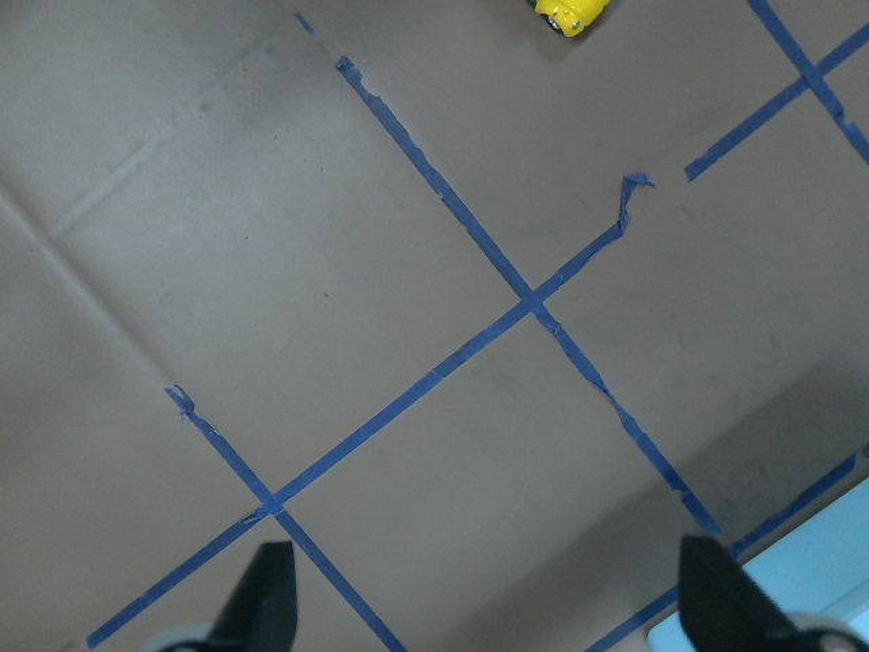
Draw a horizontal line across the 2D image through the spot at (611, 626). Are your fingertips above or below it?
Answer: The fingertips appear above the spot at (611, 626) in the 2D image.
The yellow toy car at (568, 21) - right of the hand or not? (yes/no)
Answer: yes
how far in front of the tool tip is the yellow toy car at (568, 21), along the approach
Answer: Around 26.4 cm to go.
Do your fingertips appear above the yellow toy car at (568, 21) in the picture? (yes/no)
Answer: No.
